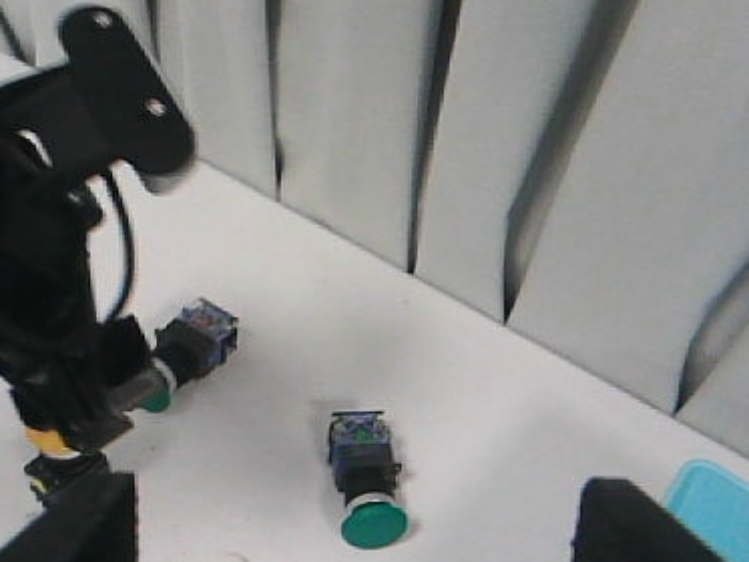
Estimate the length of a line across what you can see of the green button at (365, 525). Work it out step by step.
True size ≈ 3.6 cm
Edge pixels: (342, 525), (406, 525)
Apparent size = 406 − 342 = 64 px
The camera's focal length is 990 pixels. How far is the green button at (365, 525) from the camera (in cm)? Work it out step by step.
Distance from the camera = focal length × true size / apparent size = 990 × 3.6 / 64 = 55.7 cm
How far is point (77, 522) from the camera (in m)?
0.096
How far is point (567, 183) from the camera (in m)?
0.561
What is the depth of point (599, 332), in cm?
63.7
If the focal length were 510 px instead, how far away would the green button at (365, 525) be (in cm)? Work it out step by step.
Distance from the camera = focal length × true size / apparent size = 510 × 3.6 / 64 = 28.7 cm
